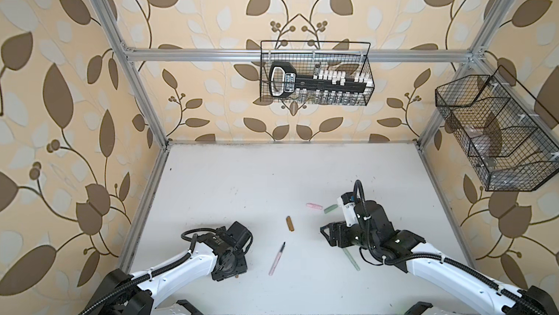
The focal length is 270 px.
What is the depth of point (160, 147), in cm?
125.3
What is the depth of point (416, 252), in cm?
56.0
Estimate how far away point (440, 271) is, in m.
0.52
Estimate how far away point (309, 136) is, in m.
1.24
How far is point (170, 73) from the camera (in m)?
1.00
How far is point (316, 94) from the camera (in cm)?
87.5
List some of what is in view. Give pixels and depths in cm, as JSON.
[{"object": "brown pen cap", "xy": [290, 226], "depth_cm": 96.4}, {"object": "rear wire basket black", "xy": [293, 72], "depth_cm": 82.7}, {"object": "black socket holder tool", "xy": [321, 87], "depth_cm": 85.5}, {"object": "pink fountain pen", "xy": [276, 261], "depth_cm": 88.3}, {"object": "side wire basket black", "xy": [480, 111], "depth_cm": 87.0}]
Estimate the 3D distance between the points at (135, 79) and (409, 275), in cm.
106.1
